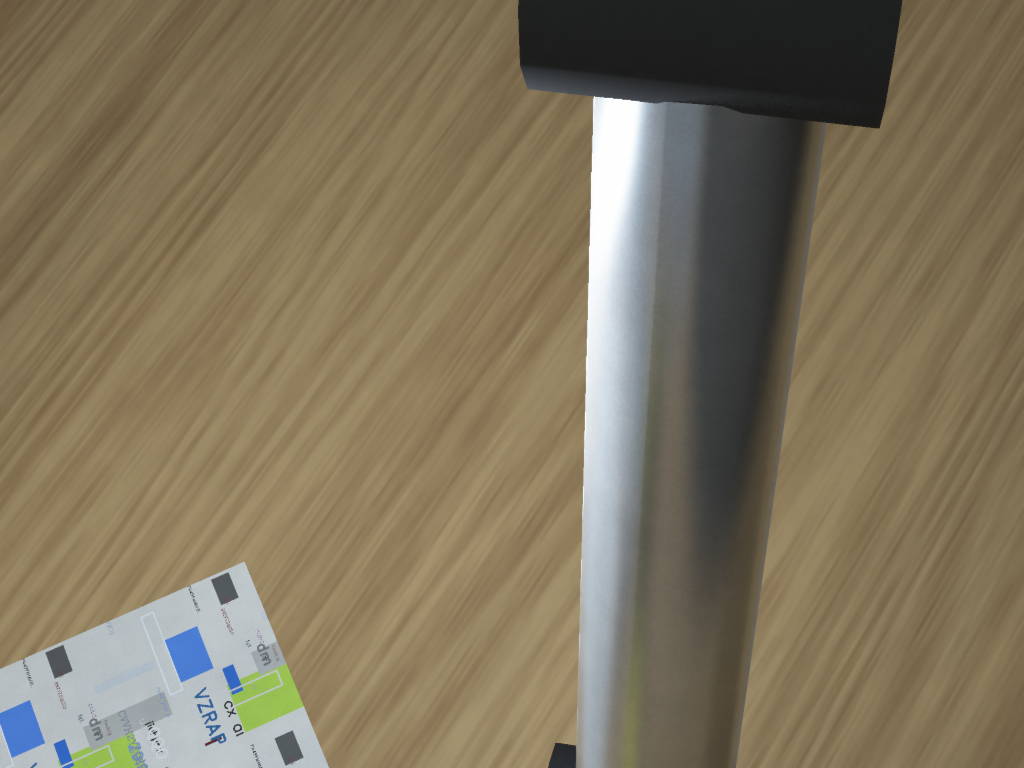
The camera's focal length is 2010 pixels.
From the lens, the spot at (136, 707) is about 33.2 inches away.
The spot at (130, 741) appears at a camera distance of 33.0 inches.
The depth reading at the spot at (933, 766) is 31.9 inches.
